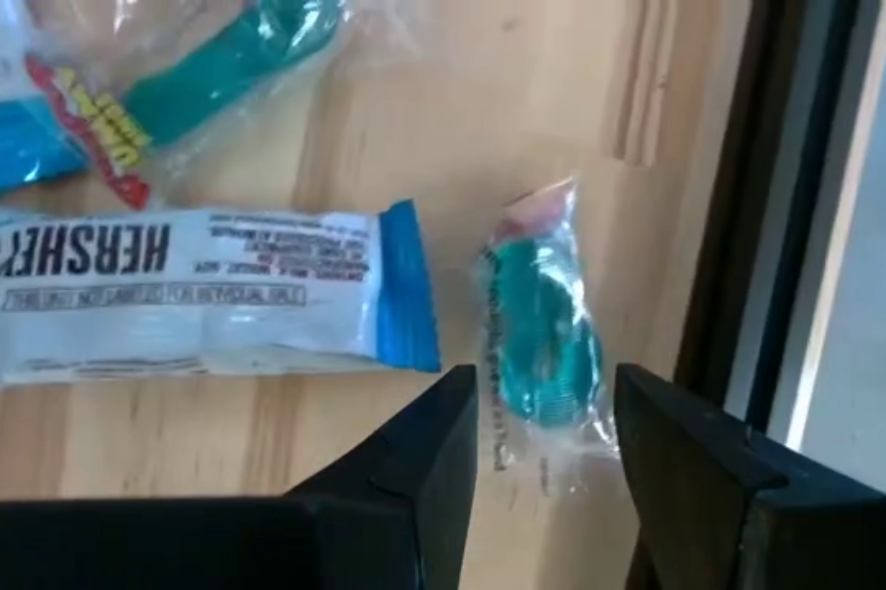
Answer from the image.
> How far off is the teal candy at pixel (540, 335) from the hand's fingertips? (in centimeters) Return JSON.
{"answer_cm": 1.2}
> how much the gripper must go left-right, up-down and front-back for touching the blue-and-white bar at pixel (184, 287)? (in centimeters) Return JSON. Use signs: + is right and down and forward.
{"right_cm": -6.4, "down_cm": -2.6, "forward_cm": -1.3}
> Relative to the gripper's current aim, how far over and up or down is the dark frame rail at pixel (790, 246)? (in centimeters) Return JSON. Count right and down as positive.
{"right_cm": 5.4, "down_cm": -2.4}
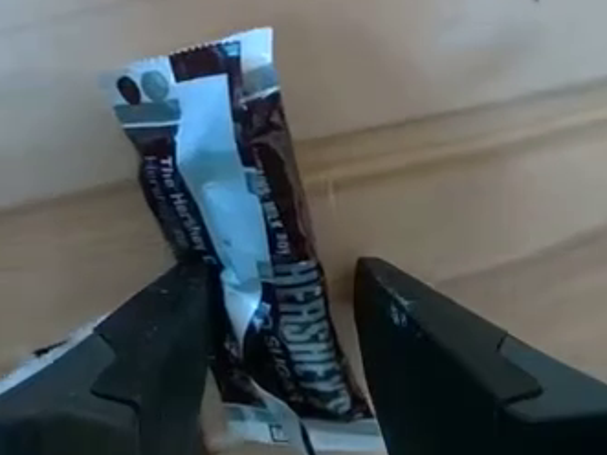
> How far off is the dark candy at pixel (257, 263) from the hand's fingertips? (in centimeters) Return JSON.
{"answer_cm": 1.8}
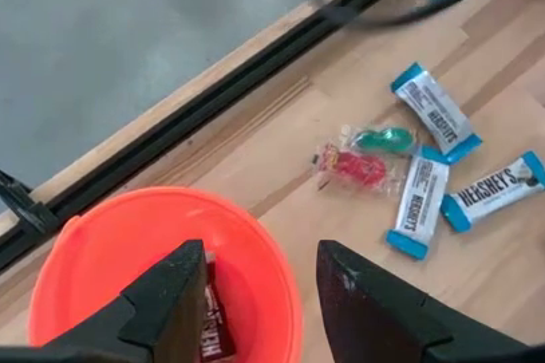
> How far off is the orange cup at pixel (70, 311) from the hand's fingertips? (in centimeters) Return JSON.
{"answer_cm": 19.9}
